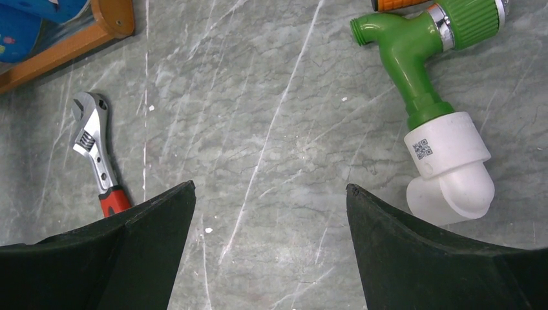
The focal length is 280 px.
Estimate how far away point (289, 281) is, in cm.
23.5
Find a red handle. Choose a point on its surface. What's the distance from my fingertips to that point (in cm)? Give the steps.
Where the fingertips would meet: pixel (268, 189), depth ≈ 14.9 cm
Red handle: pixel (115, 201), depth ≈ 29.7 cm
Forward = object depth − fingertip depth = 29.7 − 14.9 = 14.8 cm
Right of the fingertips ≈ -16.9 cm
Down from the fingertips ≈ 3.3 cm
Total distance = √(forward² + right² + down²) = √(14.8² + (-16.9)² + 3.3²) = 22.7 cm
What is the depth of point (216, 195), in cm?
26.4
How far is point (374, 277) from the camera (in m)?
0.104
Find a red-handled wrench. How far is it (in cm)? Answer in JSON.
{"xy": [90, 108], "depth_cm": 31.3}
